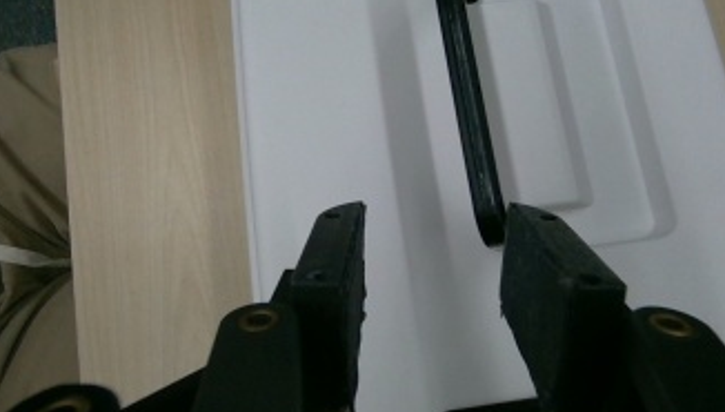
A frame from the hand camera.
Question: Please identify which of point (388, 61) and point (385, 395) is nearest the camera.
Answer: point (385, 395)

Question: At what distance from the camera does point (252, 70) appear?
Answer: 7.1 inches

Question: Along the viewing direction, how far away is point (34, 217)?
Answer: 16.7 inches

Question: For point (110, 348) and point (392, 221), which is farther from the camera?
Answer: point (110, 348)

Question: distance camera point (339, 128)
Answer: 6.8 inches

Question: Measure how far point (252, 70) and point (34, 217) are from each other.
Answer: 13.6 inches

